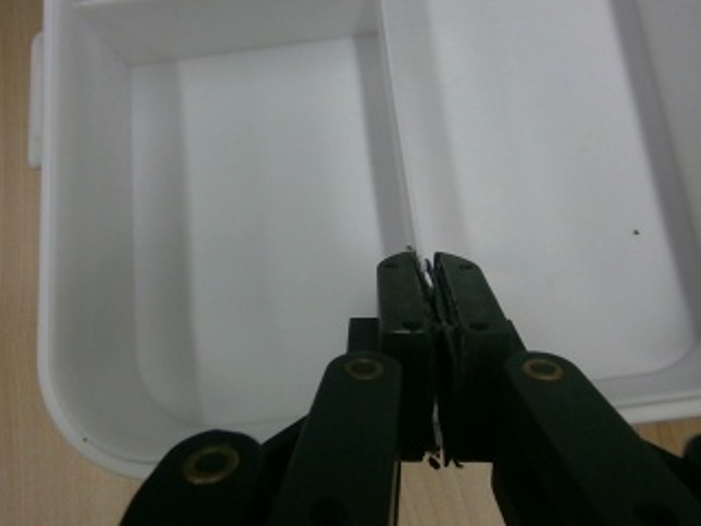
measured depth of the spot at pixel 27,77 (inches): 11
the spot at pixel 25,106 z-depth (inches): 11
the spot at pixel 485,415 camera distance (inches): 3
the spot at pixel 196,58 ↔ the spot at pixel 29,467 distance (inches): 8
the spot at pixel 196,58 depth (inches): 9
Distance (the spot at pixel 1,428, the spot at pixel 60,502) (inches): 2
camera-to-spot at pixel 60,502 distance (inches): 9
